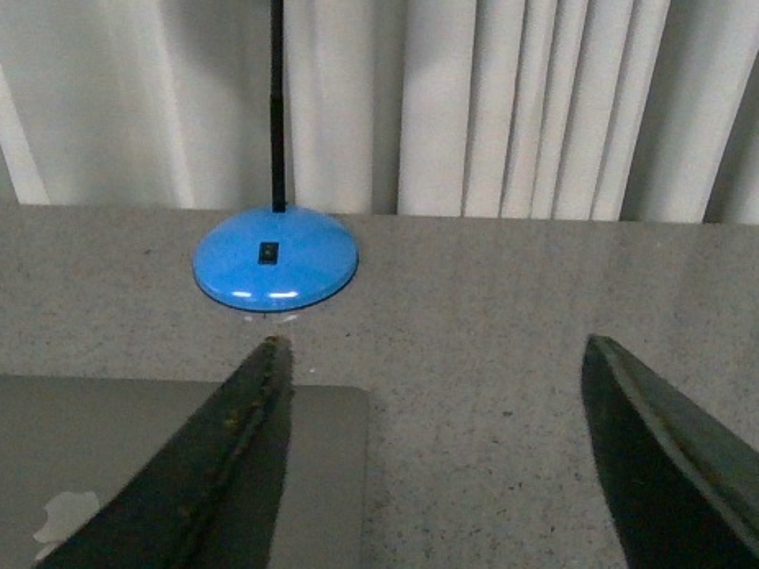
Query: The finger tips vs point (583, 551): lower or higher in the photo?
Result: higher
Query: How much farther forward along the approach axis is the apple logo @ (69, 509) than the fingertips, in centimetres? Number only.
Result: 14.8
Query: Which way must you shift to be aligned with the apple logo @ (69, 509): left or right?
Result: left
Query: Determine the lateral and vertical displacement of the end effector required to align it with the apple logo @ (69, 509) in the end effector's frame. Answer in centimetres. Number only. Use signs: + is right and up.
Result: [-17.3, -24.9]
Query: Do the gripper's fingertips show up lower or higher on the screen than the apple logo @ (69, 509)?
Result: higher
